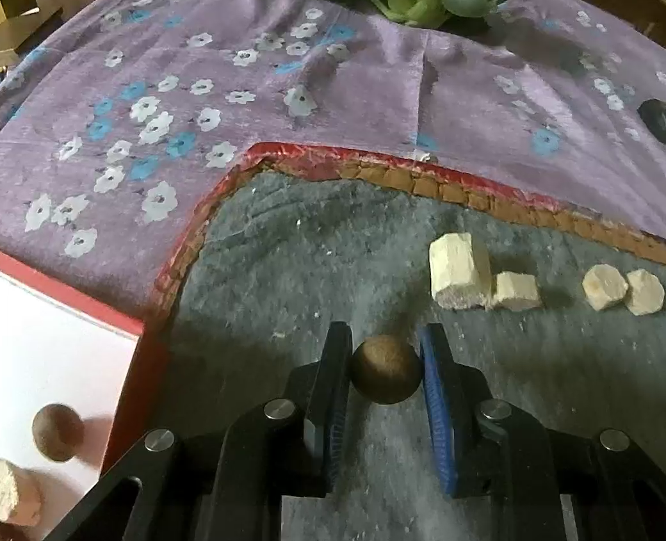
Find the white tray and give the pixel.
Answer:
(4, 337)

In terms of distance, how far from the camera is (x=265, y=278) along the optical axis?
0.599ft

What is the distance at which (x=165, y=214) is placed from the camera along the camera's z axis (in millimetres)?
203

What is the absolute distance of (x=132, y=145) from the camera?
22.4 centimetres

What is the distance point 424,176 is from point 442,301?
7.3 centimetres

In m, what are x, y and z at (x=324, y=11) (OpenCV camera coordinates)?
(-0.015, -0.235, 0.306)

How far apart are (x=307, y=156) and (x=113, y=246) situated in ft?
0.391

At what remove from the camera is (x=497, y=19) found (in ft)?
1.079

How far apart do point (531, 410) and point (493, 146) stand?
167 millimetres

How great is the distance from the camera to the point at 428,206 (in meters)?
0.200

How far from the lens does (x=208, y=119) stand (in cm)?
23.3

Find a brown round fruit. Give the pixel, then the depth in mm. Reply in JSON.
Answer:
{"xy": [385, 369], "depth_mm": 111}

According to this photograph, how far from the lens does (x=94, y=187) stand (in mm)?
209

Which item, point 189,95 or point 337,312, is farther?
point 189,95

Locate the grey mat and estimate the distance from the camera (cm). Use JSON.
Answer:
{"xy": [273, 286], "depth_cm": 18.2}

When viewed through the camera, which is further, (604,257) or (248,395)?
(604,257)

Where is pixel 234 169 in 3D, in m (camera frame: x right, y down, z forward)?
(-0.055, -0.054, 0.207)

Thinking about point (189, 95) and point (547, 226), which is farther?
point (189, 95)

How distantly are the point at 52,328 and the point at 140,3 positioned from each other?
0.346m

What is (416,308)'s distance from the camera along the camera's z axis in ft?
0.587
